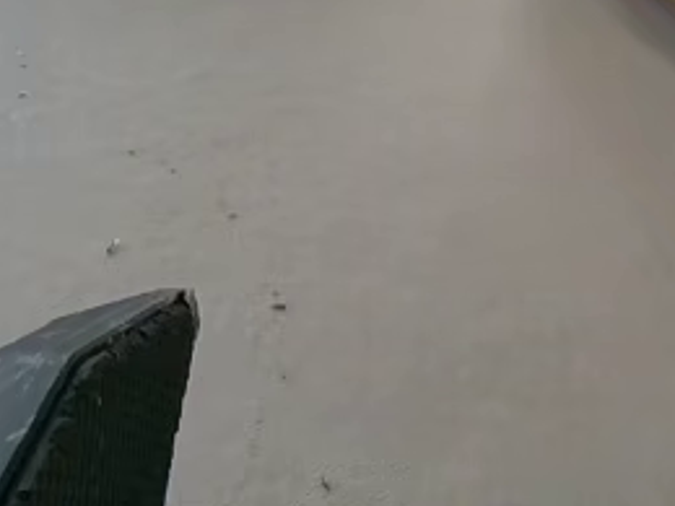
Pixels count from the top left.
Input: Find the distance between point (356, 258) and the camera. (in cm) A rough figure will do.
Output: 18 centimeters.
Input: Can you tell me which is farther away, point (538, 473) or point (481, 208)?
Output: Point (481, 208).
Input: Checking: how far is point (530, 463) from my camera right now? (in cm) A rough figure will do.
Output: 16 centimeters.
